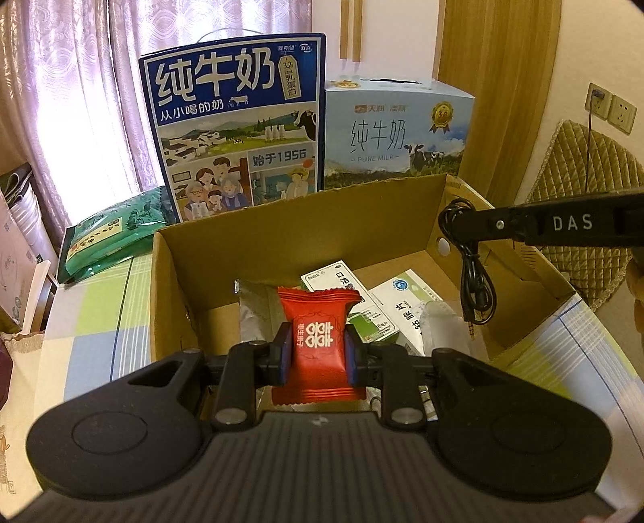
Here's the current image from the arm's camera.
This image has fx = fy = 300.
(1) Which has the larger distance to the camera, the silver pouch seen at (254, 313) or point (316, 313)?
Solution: The silver pouch seen at (254, 313) sits farther back.
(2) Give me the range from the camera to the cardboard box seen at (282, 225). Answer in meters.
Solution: Around 0.296m.
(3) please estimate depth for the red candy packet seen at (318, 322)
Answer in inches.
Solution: Maybe 5.7in.
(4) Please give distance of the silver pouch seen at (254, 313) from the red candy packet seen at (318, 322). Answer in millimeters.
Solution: approx 139mm
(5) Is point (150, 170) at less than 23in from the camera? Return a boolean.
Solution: false
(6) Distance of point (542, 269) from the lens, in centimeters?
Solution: Somewhere near 23.0cm.
